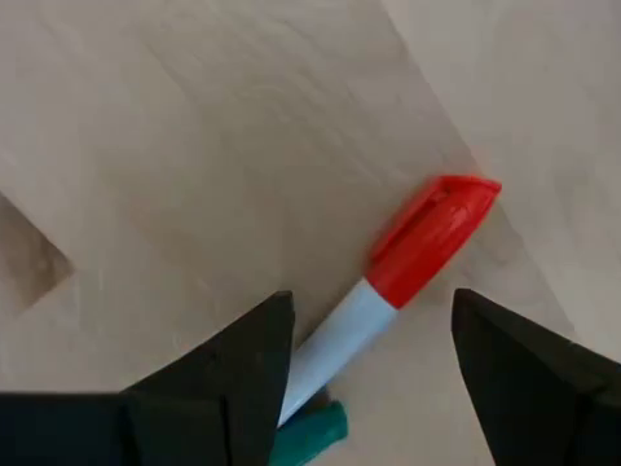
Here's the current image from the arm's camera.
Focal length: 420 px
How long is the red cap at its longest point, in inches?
1.3 in.
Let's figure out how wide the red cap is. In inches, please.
0.6 in.
